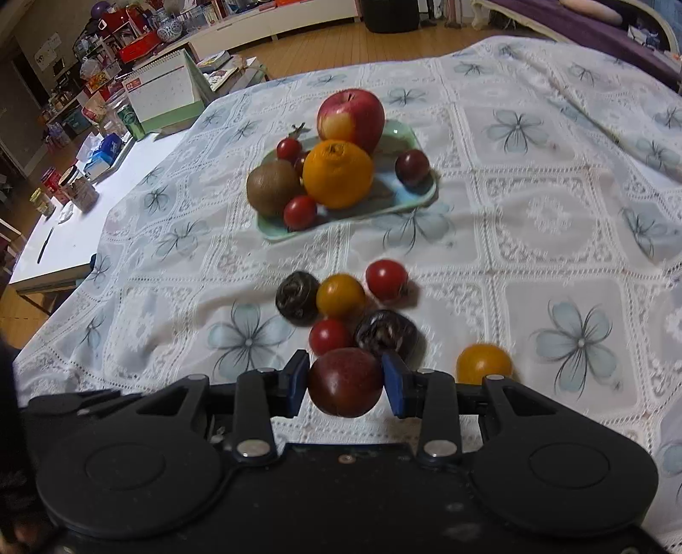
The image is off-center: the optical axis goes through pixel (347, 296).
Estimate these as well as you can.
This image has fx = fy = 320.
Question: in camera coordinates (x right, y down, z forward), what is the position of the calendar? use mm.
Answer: -530, -523, 675

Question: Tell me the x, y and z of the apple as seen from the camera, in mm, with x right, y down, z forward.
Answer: 2, -164, 291

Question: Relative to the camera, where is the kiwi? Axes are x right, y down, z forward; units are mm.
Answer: -76, -92, 303

